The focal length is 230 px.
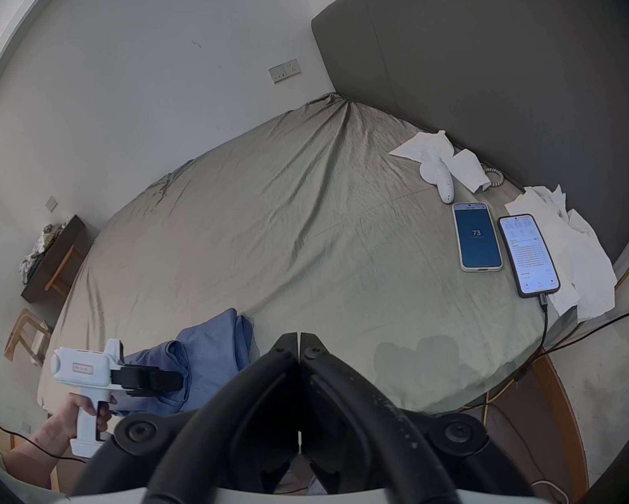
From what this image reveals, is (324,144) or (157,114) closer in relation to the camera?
(324,144)

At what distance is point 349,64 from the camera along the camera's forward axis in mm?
771

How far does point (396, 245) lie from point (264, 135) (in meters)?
0.968

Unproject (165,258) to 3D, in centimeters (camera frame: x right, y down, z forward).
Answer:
(-46.4, 2.8, 61.7)

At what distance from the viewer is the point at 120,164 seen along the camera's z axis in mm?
1125

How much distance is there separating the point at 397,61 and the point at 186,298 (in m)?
0.850

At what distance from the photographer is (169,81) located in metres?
0.903

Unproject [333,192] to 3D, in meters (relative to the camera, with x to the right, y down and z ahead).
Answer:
(0.046, -0.143, 0.539)

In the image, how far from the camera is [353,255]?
40.4 cm

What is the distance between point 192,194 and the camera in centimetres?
88.1

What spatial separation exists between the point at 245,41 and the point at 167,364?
1.478 metres

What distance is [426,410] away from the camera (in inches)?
8.59

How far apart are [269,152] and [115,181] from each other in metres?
1.300

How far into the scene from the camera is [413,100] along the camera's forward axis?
0.546m

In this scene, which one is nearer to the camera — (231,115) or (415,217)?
(415,217)

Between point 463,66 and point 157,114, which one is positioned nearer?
point 463,66

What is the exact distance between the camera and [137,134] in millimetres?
1043

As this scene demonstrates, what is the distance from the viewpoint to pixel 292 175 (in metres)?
0.663

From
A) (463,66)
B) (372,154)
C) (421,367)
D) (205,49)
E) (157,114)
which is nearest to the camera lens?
(421,367)

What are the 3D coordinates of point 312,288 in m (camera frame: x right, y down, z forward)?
(-0.003, 0.063, 0.389)

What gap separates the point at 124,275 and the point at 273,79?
1.269m

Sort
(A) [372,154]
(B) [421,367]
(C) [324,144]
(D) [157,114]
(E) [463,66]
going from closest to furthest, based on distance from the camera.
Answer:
(B) [421,367] < (E) [463,66] < (A) [372,154] < (C) [324,144] < (D) [157,114]

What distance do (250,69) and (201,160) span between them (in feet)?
2.021
